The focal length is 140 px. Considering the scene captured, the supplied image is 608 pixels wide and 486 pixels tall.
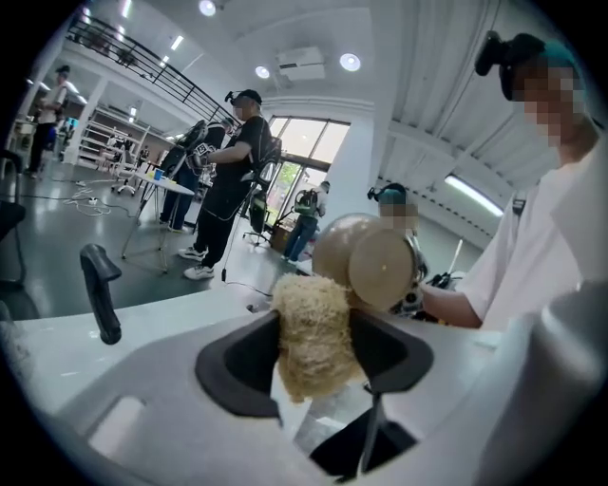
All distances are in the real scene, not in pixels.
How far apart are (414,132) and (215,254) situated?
294.0 cm

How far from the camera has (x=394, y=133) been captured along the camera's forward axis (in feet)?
5.237

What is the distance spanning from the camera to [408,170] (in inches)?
100.20

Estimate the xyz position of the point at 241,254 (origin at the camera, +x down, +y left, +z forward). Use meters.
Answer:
(0.240, 1.087, 2.102)

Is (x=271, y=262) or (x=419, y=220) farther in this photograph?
(x=419, y=220)

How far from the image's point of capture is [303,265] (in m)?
1.223

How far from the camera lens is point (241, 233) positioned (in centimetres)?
307.9

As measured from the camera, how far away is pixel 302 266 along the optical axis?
1.179 m

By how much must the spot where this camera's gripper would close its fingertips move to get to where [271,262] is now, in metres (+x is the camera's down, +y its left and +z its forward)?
(0.342, 0.698, 2.286)

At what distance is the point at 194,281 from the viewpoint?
1032mm

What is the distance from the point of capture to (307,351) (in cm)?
7.9

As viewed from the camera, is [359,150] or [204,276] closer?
[204,276]

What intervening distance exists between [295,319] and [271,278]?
190.2cm

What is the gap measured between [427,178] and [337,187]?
222.4 cm

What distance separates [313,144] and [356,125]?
5.199ft

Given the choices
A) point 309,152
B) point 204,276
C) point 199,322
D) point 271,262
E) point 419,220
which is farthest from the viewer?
point 309,152

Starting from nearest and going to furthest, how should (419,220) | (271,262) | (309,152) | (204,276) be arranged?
(204,276) → (271,262) → (419,220) → (309,152)

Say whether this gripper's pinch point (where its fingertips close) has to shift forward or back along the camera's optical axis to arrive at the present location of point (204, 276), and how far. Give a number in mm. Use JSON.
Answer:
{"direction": "forward", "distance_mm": 1029}

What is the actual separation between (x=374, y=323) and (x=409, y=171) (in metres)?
3.543

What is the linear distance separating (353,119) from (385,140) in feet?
10.289

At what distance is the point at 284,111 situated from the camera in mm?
4711

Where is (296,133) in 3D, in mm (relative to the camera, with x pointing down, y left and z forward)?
(-4050, 550, 4698)

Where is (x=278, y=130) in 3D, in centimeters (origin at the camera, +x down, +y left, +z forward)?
(-447.8, 133.1, 495.3)

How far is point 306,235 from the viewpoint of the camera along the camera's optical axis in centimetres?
286.0

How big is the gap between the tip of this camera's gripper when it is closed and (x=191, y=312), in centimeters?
39.6

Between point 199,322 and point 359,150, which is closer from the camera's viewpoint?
point 199,322

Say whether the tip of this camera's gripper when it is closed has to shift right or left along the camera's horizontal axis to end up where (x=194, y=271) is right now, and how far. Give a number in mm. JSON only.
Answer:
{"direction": "left", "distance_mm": 1060}
